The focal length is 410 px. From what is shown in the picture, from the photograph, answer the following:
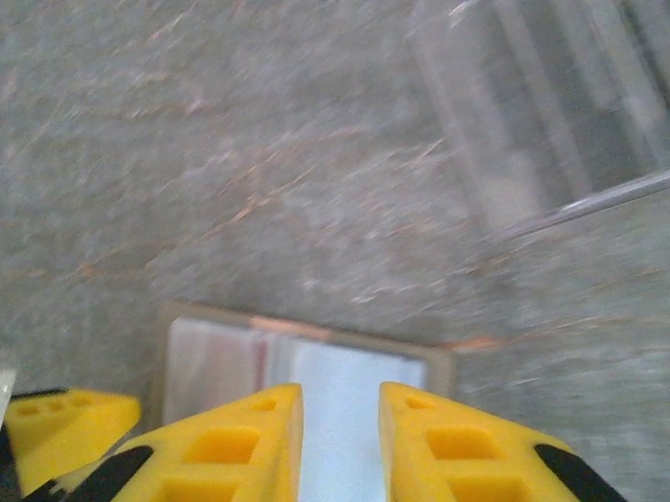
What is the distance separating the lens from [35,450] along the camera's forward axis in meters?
0.18

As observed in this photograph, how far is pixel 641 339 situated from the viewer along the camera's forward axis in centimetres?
15.9

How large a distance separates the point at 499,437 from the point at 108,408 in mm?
208

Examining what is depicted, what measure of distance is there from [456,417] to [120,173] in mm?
242

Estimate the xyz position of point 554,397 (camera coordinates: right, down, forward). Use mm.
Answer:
(89, 62, 168)

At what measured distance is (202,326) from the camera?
224 millimetres

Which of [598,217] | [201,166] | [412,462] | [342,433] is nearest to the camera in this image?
[412,462]

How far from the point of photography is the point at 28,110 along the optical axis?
0.27m

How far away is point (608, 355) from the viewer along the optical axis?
16.2 centimetres

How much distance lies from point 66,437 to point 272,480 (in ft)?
0.61

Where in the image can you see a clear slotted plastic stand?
(545, 136)

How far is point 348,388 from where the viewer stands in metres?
0.20

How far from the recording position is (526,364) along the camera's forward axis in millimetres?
172

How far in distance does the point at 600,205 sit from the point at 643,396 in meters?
0.08

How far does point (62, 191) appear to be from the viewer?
26.1 cm

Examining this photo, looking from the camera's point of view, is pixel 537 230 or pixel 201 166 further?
pixel 201 166

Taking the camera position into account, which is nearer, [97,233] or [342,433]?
[342,433]

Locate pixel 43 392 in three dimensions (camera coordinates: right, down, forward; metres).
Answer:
(-0.149, 0.073, 0.205)

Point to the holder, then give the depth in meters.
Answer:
[209, 356], 0.222 meters
